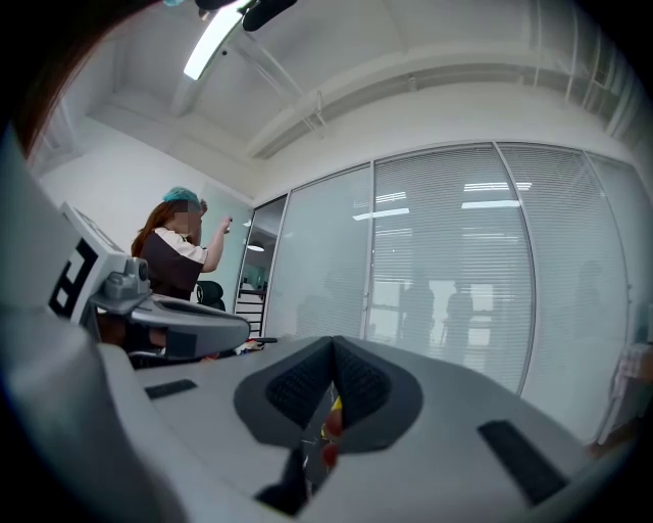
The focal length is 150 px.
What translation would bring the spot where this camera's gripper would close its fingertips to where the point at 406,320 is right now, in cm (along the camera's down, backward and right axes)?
(31.8, -72.4, 46.4)

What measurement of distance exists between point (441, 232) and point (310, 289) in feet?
3.45

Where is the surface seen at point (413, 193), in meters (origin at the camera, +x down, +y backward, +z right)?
(-0.467, -0.980, 0.600)

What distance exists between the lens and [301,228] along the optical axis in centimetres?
150.6

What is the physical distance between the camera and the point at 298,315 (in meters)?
1.28

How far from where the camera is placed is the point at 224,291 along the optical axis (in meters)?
1.87

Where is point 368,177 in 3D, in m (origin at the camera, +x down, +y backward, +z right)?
(-0.707, -1.226, 0.335)

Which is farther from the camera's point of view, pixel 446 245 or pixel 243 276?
pixel 243 276

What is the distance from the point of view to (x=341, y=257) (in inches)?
46.71

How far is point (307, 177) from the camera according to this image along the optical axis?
5.494 feet

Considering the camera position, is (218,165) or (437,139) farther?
(218,165)

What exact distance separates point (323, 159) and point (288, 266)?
1.27m

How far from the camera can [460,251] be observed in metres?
0.74

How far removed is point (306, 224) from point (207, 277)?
1.51 meters

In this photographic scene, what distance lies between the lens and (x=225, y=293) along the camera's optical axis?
1.88 metres

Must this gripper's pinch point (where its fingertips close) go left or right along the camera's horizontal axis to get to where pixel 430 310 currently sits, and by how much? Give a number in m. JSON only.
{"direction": "right", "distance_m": 0.581}

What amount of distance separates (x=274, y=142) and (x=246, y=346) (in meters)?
2.85

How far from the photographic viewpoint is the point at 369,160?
1.23 metres

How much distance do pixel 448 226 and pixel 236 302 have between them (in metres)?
2.56

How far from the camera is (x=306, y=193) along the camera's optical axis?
160.2cm

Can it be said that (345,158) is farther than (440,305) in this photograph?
Yes

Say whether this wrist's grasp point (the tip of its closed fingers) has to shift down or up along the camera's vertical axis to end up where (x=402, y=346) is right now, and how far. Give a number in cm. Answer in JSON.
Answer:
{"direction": "down", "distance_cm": 47.8}

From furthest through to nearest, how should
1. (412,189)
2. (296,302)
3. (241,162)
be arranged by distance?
1. (241,162)
2. (296,302)
3. (412,189)

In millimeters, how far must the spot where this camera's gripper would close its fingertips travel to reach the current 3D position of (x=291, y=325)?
1349

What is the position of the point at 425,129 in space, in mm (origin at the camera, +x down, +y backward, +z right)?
(-1174, -1010, 868)

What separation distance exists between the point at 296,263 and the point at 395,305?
3.066 feet

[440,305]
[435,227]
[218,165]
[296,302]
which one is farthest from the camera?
[218,165]
